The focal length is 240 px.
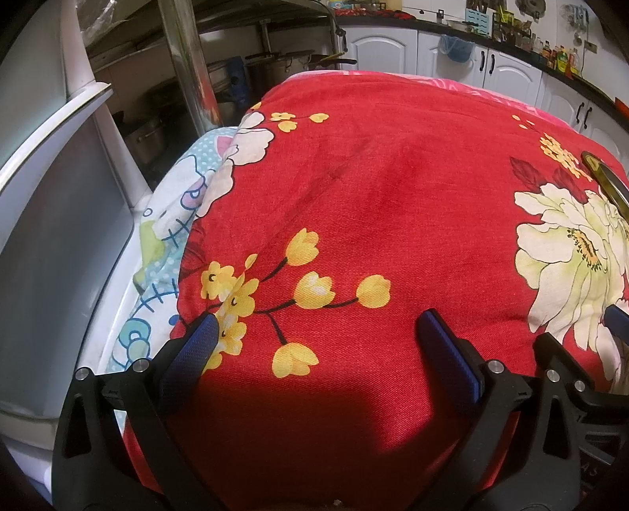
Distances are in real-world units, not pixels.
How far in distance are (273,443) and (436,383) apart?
0.214ft

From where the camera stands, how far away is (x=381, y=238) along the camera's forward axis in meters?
0.115

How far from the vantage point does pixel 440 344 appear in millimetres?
76

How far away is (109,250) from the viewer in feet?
0.631

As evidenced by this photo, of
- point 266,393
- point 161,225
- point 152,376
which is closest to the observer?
point 152,376

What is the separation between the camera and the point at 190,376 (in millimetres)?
78

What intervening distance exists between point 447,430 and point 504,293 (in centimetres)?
6.8

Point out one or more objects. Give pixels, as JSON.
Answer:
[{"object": "red flowered cloth", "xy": [374, 188]}, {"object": "gold-rimmed tin", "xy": [610, 184]}]

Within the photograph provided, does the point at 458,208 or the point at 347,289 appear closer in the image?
the point at 347,289

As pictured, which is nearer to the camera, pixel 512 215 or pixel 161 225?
pixel 512 215

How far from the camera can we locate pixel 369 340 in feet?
0.298

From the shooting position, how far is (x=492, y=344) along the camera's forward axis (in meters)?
0.079

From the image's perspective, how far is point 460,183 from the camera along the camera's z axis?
0.135 metres

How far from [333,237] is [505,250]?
9.7 centimetres

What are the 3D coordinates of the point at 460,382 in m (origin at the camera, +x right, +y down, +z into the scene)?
(0.048, 0.042, 0.062)

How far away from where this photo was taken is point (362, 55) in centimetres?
91.2

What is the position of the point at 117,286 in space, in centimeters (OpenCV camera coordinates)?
(-20.2, 3.3, 18.8)

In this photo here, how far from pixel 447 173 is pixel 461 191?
18mm
